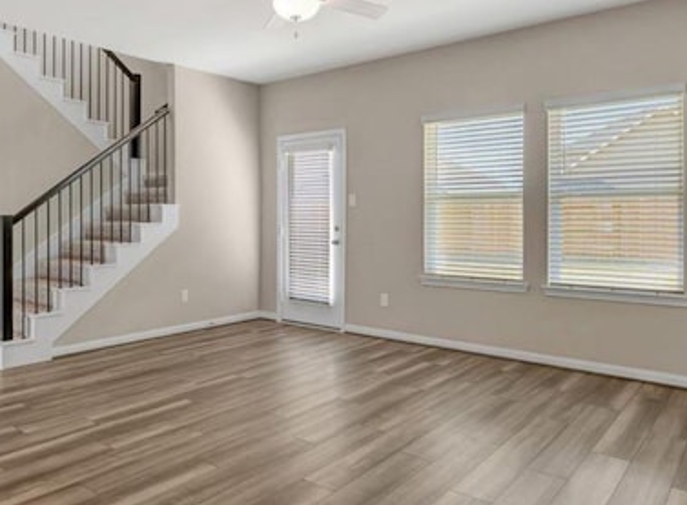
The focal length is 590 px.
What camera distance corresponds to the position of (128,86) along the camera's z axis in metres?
7.10

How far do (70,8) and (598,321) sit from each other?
4.71 meters

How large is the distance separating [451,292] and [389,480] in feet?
9.60

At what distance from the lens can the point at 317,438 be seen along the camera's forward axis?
3323 mm

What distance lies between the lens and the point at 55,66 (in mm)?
6289

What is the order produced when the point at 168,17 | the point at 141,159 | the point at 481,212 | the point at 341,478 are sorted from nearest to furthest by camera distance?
the point at 341,478
the point at 168,17
the point at 481,212
the point at 141,159

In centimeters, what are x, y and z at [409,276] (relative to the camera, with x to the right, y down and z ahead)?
(61, 22, 583)

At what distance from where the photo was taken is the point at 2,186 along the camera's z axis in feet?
17.9

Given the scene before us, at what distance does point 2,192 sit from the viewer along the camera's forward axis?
5.47 meters

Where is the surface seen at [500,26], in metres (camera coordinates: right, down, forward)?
(1.28, -1.89, 5.00)

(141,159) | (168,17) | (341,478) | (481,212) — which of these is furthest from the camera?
(141,159)

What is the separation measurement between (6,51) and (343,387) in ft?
15.1

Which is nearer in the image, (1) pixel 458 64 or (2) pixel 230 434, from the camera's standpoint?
(2) pixel 230 434

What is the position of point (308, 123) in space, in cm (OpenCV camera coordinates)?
(-40, -144, 646)

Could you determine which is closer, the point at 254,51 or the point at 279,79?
the point at 254,51

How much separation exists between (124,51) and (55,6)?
49.3 inches

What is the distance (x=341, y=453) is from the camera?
3.14 m

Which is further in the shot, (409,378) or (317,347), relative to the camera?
(317,347)

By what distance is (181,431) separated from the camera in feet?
10.9

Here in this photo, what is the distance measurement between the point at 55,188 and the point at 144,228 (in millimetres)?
1022

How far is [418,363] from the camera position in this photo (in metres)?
5.04

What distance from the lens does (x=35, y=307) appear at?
5.07m

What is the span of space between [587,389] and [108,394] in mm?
3362
